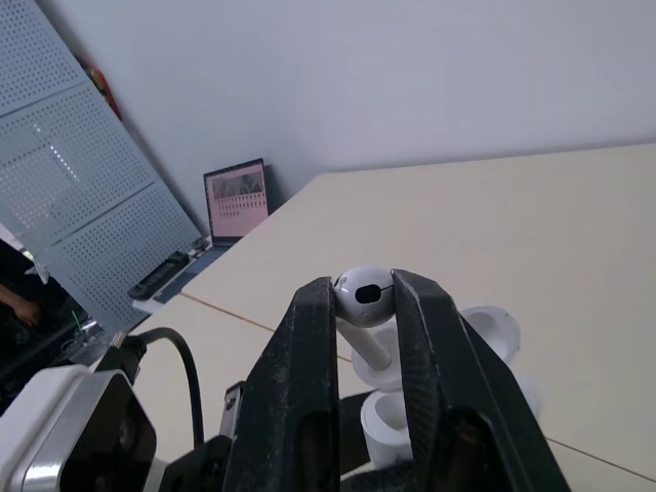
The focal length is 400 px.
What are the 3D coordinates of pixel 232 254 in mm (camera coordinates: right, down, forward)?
(-182, 12, 743)

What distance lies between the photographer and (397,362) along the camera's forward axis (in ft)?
0.39

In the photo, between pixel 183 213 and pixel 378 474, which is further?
pixel 183 213

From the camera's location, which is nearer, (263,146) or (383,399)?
(383,399)

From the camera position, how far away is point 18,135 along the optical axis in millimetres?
1103

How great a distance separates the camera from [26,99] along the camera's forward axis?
1.10 m

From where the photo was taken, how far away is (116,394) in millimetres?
132

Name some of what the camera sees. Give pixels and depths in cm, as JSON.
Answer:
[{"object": "earbud", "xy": [366, 309], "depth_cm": 9.6}]

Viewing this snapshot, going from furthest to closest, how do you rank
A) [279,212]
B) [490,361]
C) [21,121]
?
[21,121]
[279,212]
[490,361]

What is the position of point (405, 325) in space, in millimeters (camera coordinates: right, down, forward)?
(16, 16, 85)

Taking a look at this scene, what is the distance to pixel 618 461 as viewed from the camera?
222 millimetres

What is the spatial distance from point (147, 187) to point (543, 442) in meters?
1.43

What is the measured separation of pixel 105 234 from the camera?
1.26m

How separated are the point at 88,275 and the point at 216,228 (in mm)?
470

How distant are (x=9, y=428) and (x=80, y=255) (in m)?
1.31

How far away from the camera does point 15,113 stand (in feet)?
3.58

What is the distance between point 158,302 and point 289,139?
53.8cm

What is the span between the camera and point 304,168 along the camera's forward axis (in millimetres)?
903
